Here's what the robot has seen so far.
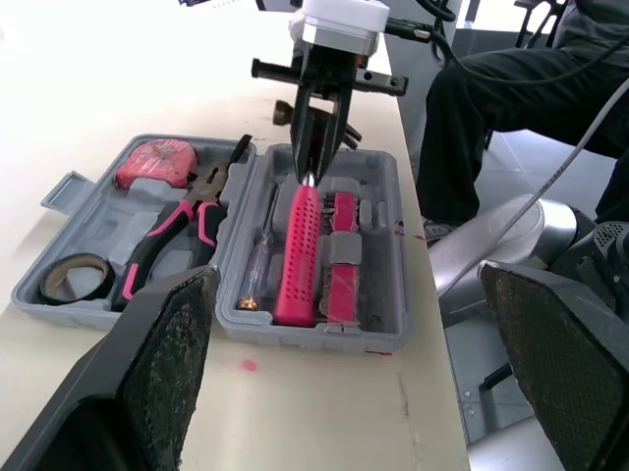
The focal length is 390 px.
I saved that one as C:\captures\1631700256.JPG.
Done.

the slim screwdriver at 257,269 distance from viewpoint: 253 mm
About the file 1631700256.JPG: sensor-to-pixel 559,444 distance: 73 mm
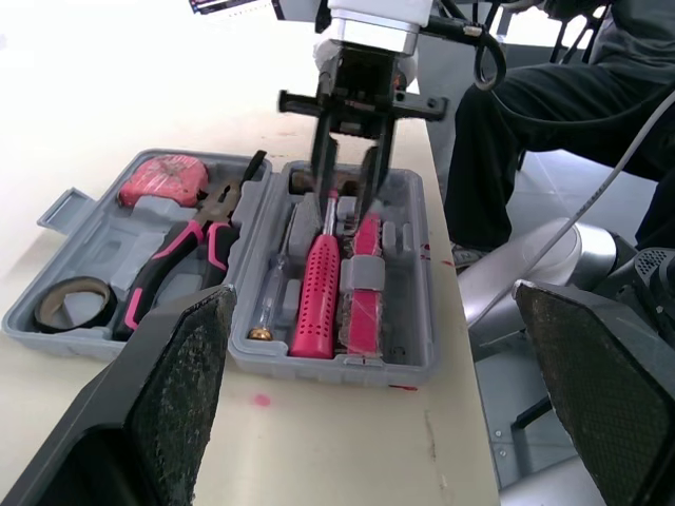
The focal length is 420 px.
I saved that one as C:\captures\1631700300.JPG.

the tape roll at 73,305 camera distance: 241 mm
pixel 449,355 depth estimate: 246 mm
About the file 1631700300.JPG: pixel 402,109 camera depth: 236 mm
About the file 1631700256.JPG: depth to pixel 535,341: 80 mm
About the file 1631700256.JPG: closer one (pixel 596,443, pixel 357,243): pixel 596,443
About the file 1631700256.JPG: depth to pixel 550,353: 75 mm
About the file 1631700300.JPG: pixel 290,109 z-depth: 248 mm
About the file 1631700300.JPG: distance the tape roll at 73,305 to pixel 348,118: 196 mm
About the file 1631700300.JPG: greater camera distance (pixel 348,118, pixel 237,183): pixel 237,183
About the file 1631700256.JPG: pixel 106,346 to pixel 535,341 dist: 82 mm
